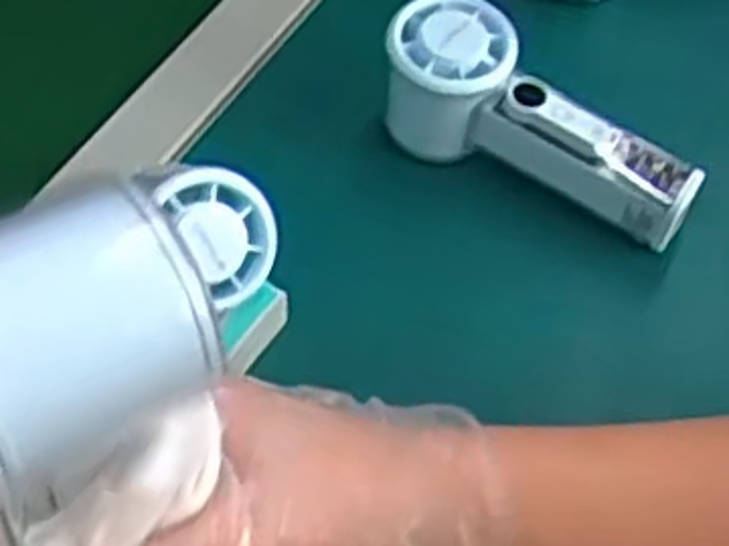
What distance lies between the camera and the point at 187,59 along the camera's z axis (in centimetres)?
75.6

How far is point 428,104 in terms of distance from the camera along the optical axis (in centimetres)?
51.2

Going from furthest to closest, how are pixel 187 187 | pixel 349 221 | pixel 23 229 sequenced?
pixel 349 221
pixel 187 187
pixel 23 229

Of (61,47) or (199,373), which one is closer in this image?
(199,373)

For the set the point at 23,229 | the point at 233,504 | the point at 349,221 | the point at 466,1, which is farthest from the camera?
the point at 349,221

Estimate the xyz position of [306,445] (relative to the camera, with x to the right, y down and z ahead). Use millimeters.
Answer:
(-16, 48, 326)

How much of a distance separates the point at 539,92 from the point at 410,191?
0.091m

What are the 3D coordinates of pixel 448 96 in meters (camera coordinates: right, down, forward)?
(0.036, -0.076, 0.504)

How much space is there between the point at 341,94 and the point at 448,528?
11.43 inches

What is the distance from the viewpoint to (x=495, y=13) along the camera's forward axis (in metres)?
0.510

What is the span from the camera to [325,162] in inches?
22.12

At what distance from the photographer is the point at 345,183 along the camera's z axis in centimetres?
56.8

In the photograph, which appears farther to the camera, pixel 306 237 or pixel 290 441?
pixel 306 237

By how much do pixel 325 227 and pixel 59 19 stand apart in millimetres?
395

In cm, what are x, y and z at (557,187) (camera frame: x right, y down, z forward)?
(8.7, -3.9, 52.4)

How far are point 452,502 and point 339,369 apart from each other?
0.320 m

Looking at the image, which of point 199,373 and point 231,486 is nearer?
point 199,373

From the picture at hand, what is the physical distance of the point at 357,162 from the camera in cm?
55.8

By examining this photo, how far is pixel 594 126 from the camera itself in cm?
50.3

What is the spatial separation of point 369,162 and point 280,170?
0.044 m

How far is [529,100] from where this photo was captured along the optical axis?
0.507 meters

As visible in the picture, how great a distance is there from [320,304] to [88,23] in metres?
0.362

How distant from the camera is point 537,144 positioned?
51.0 cm
